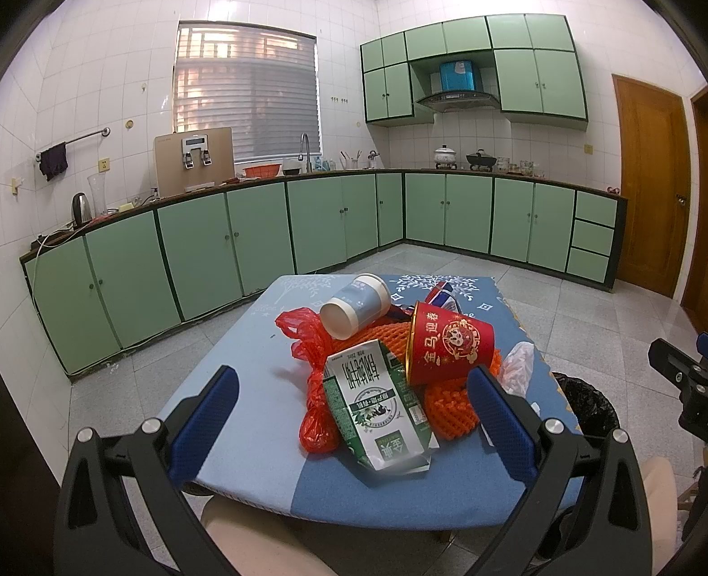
<question>At what distance from the camera does the red paper cup appear?</question>
<answer>approx. 0.244 m</answer>
<question>For this image, is the camera closer to the spot at x=405, y=192 or not, when compared with the spot at x=133, y=194?</question>
<answer>no</answer>
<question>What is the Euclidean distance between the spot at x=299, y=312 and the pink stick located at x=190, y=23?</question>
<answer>No pink stick in view, so I can't say.</answer>
<question>how far is it the red plastic bag located at x=314, y=352 to the spot at x=453, y=231</question>
<answer>approx. 2.451 m</answer>
<question>Hey, which is nearer the camera, the spot at x=327, y=317 or the spot at x=158, y=237?</question>
<answer>the spot at x=327, y=317</answer>
<question>Does the photo show a green milk carton?</question>
<answer>yes</answer>
